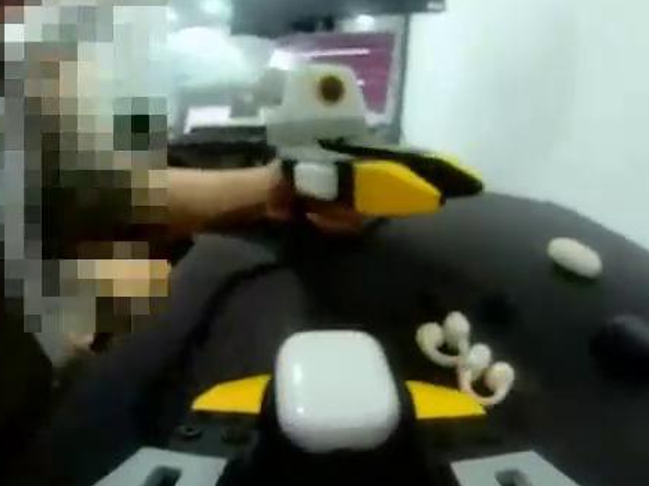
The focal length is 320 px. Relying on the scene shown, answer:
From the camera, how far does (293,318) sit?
17.2 cm

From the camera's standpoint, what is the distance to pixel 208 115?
2174mm

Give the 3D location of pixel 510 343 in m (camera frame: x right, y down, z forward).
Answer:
(0.104, 0.057, 0.149)

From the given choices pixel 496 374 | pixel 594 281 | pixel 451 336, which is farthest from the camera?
pixel 594 281

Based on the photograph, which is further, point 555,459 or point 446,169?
point 446,169

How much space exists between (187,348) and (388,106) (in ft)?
2.100

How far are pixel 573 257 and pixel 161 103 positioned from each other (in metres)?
2.648

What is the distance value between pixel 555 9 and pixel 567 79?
21.3 cm

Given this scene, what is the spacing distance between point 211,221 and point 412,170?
0.181 metres

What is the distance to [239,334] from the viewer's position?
0.153 m

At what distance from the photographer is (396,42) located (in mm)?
603

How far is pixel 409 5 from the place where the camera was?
1.607 feet

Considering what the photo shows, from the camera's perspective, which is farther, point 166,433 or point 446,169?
point 446,169

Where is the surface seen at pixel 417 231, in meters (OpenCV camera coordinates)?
(0.099, -0.012, 0.331)

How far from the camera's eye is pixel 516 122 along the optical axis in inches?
30.52

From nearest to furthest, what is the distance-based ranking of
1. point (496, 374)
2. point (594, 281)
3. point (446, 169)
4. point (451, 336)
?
point (496, 374)
point (451, 336)
point (446, 169)
point (594, 281)

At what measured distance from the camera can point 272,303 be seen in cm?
18.4

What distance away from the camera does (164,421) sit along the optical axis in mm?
96

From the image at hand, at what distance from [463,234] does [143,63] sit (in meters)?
2.754

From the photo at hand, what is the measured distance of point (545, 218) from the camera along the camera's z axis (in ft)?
1.477

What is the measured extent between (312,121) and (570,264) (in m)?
0.265

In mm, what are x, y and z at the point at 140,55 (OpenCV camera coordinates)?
(-1543, -1535, 1954)

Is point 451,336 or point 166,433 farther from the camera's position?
point 451,336
